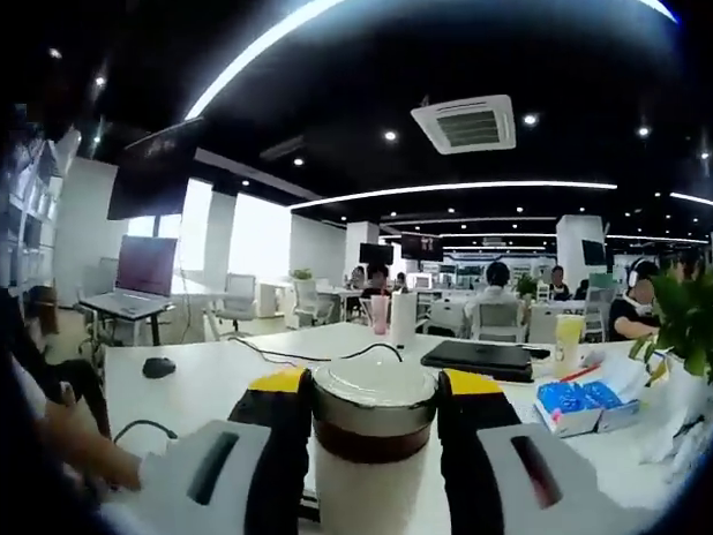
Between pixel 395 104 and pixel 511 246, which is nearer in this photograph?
pixel 395 104

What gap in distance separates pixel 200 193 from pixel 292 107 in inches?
107.37

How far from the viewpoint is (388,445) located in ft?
0.247

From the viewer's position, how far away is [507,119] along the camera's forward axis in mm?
1673

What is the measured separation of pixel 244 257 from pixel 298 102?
138.86 inches

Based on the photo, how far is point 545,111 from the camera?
62.06 inches

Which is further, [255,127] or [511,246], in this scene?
[511,246]

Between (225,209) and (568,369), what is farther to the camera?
(225,209)

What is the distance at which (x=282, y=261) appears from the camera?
5.749 metres

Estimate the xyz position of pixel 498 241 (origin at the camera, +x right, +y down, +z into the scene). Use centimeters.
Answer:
(351.3, -63.1, 526.7)

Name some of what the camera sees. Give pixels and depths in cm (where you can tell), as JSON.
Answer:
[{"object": "mouse", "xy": [157, 367]}, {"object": "table", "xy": [209, 391], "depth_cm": 39.6}, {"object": "closed black laptop", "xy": [480, 356], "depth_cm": 64.4}, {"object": "lid", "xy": [373, 414], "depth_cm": 7.7}]

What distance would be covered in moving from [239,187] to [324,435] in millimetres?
5563

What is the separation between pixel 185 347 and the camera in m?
0.605

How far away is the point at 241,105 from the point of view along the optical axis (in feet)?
7.393

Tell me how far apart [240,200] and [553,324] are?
5.767m

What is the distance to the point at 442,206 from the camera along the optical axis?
5.245m

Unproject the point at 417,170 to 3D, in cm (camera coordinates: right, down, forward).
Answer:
(98.0, -160.1, 368.1)

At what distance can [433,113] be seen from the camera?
1.897m
